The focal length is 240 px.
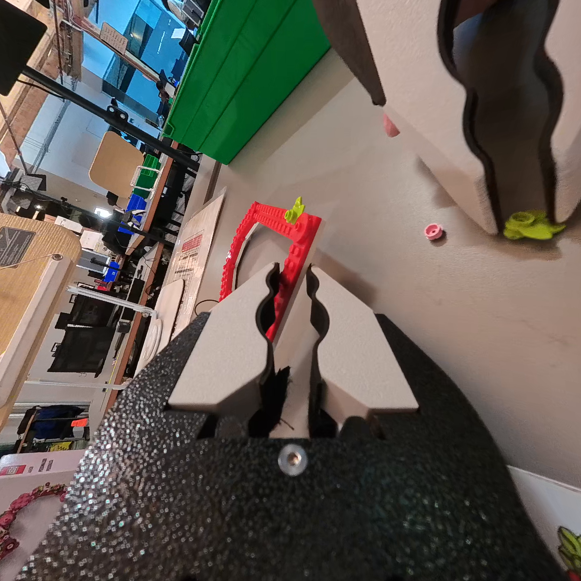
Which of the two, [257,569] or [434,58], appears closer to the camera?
[257,569]

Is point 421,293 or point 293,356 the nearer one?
point 421,293

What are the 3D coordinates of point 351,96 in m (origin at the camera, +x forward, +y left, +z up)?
(0.202, -0.051, 0.161)

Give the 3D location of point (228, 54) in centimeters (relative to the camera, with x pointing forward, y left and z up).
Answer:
(26.1, 6.6, 25.3)

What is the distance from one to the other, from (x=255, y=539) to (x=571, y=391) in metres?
0.10

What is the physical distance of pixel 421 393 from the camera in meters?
0.07

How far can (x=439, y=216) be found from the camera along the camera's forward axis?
118 millimetres

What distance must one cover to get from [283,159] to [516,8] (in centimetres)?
19.0

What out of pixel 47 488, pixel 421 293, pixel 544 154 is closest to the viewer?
pixel 544 154

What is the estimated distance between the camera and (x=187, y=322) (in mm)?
348

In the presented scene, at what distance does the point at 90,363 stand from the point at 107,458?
9.172 ft

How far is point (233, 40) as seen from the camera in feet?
0.81

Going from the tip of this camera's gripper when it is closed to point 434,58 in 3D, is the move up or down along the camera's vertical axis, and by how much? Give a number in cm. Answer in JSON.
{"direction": "up", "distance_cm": 5.8}

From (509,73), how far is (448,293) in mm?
107

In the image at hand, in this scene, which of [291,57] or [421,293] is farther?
[291,57]

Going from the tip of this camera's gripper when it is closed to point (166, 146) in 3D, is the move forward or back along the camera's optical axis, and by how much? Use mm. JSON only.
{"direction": "forward", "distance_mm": 432}

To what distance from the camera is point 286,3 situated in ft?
0.72

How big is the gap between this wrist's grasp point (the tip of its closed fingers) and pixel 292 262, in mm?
23

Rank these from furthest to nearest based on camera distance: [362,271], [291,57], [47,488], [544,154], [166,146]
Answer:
[166,146] → [47,488] → [291,57] → [362,271] → [544,154]

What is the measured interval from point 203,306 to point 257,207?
164mm

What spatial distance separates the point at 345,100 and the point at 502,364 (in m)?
0.23

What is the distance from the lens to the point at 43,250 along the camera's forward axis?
0.38 meters

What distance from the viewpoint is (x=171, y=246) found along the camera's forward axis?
1.55m

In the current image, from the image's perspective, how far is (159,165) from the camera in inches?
74.79

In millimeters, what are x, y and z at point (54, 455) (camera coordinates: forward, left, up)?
(327, 316, -222)

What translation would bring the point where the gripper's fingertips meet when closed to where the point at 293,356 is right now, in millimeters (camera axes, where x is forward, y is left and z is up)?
(14, -2, -60)

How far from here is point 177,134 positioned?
366mm
